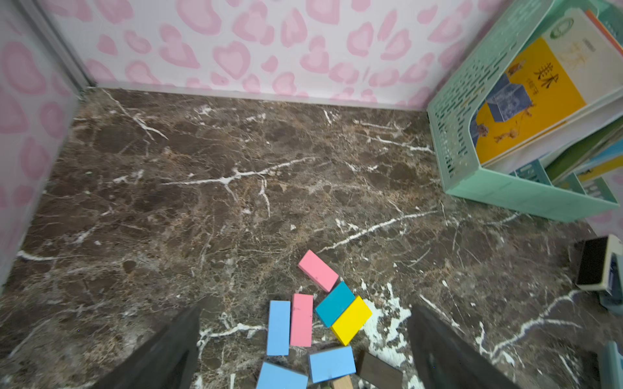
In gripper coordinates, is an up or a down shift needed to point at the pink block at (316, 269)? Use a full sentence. To aim directly at the pink block at (316, 269), the end effector must shift, in its own frame, down.
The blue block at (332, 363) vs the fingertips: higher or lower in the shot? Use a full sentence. In the shot, the blue block at (332, 363) appears lower than the fingertips.
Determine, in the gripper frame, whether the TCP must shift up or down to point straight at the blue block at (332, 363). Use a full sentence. To aim directly at the blue block at (332, 363), the end effector must shift, in its own frame, down.
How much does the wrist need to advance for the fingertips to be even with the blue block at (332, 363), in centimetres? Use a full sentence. The gripper's remaining advance to be level with the blue block at (332, 363) is 10.1 cm.
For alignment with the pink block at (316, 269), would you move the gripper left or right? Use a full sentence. In this image, the pink block at (316, 269) sits on the gripper's right.
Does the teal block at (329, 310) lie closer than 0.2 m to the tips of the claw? nope
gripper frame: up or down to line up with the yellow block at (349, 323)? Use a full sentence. In the gripper's frame, pointing straight at the yellow block at (349, 323) requires the gripper to move down.
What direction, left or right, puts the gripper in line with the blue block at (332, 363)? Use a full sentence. Measured against the claw, the blue block at (332, 363) lies right.
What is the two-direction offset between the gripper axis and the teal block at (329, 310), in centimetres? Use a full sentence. The in-plane displacement from the gripper axis to the teal block at (329, 310) amounts to 3.7 cm to the right and 19.8 cm down.
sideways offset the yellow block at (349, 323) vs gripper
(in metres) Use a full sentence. Centering the tool tip on the yellow block at (349, 323) calls for a sideways translation of 0.064 m to the right.
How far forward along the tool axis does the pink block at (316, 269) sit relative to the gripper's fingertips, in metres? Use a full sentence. The gripper's remaining advance to be level with the pink block at (316, 269) is 0.192 m.
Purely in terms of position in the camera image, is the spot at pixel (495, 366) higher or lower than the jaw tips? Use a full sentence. In the camera image, the spot at pixel (495, 366) appears lower than the jaw tips.
